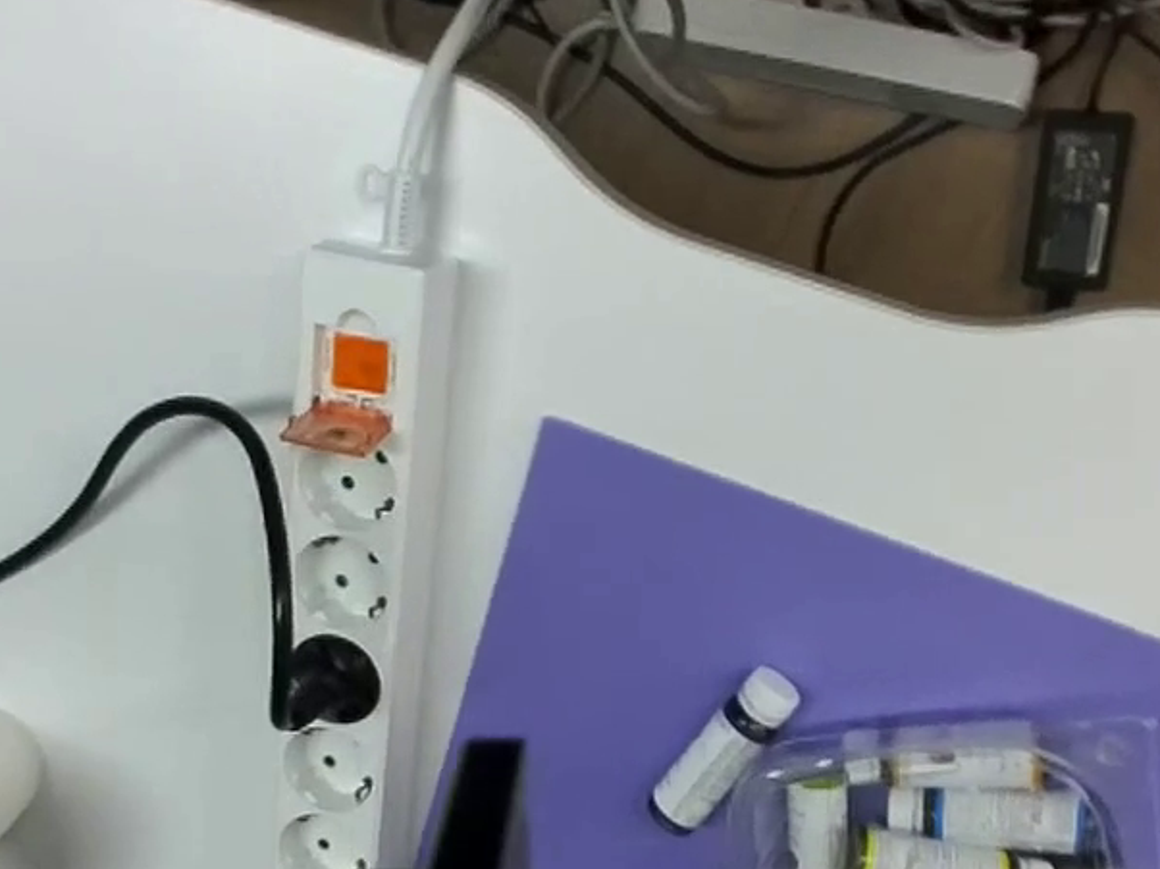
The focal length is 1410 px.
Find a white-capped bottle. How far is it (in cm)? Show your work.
Position in the image: (748, 719)
Edges: (663, 823), (783, 677)
Size in the image = sqrt((783 - 663)**2 + (823 - 677)**2) = 189 px
Physical size ~ 7.9 cm
Depth = focal length * physical size / size in the image = 1410 * 7.9 / 189 = 58.9 cm
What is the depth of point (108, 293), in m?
0.572
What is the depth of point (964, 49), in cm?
108.4
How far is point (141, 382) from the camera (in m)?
0.584
